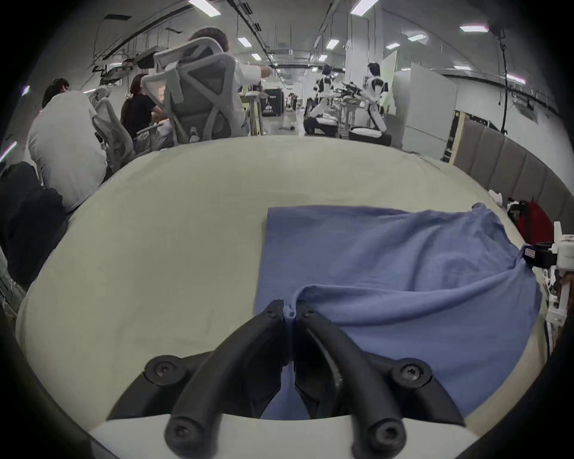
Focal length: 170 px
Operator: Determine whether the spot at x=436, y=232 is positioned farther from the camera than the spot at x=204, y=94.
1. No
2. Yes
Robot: 1
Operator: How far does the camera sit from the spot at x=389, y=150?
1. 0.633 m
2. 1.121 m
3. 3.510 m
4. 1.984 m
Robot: 1
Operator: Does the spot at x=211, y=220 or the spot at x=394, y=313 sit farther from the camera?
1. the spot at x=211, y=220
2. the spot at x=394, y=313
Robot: 1
